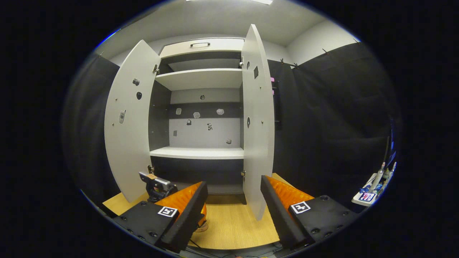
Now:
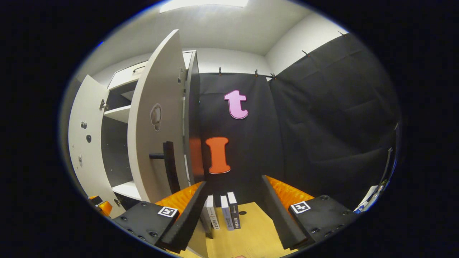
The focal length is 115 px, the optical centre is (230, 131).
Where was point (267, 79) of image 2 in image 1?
[291, 67]
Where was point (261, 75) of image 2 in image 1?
[286, 64]
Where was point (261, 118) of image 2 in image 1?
[287, 98]
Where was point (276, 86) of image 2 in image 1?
[298, 74]
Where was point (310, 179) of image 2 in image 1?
[323, 153]
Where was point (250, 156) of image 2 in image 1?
[277, 127]
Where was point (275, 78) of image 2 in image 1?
[297, 67]
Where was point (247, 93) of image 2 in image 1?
[275, 76]
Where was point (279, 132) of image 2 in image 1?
[300, 111]
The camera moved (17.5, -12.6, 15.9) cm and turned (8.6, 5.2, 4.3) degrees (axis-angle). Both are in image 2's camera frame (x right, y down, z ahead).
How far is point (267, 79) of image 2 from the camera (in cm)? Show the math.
Match in image 1: (291, 67)
Lens distortion: too large to triangulate
Depth by eye ≈ 106.2 cm
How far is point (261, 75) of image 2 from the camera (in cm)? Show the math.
Match in image 1: (286, 64)
Lens distortion: too large to triangulate
Depth by eye ≈ 101.7 cm
